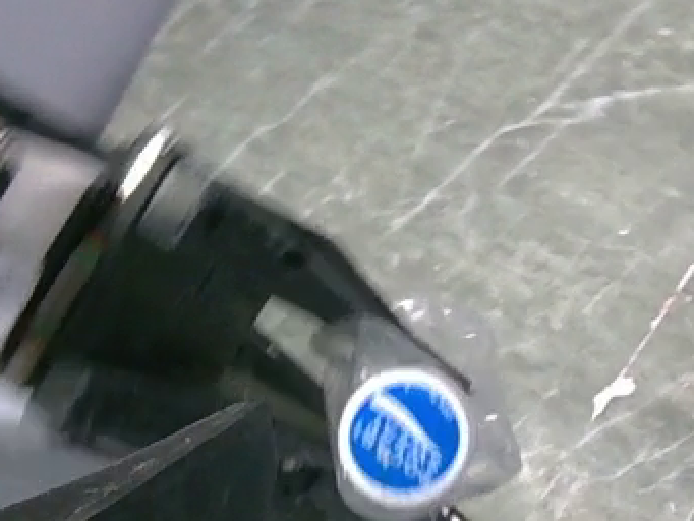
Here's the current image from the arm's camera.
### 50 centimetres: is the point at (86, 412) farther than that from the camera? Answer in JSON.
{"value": false}

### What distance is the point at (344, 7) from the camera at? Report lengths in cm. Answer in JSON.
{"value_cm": 68.4}

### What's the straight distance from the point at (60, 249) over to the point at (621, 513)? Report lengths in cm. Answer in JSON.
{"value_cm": 36.5}

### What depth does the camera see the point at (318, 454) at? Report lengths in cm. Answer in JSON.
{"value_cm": 28.9}

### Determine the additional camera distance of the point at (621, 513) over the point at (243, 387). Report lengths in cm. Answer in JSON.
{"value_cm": 19.1}

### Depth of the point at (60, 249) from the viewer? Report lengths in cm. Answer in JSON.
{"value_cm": 25.1}

